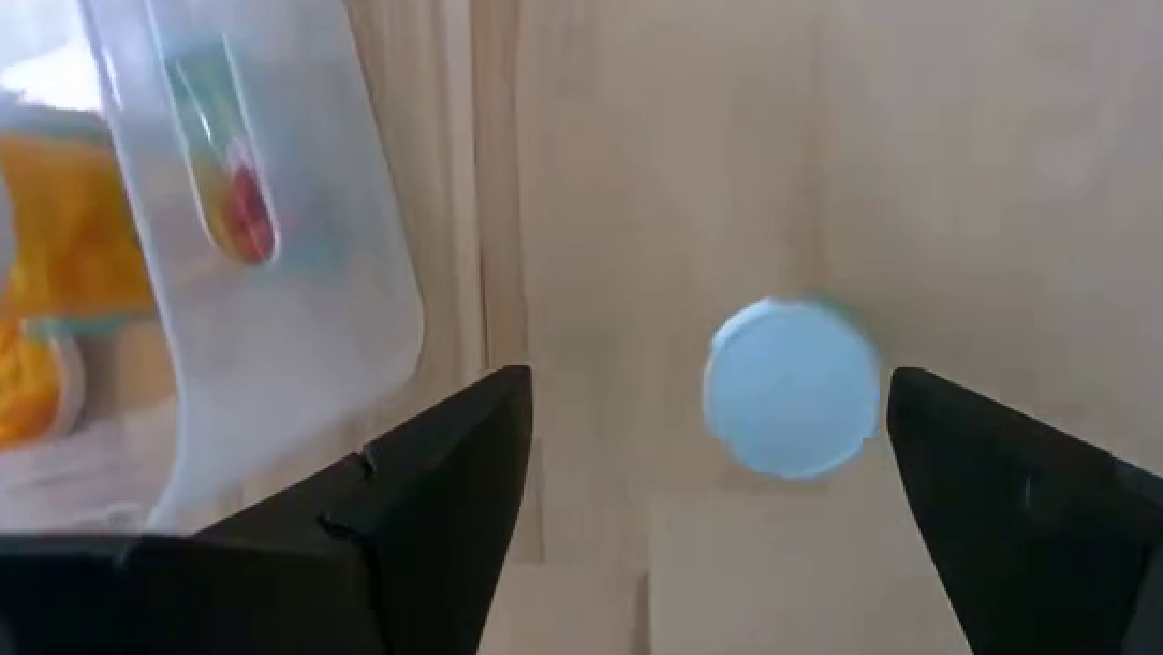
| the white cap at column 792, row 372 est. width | 0.026m |
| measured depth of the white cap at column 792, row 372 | 0.104m |
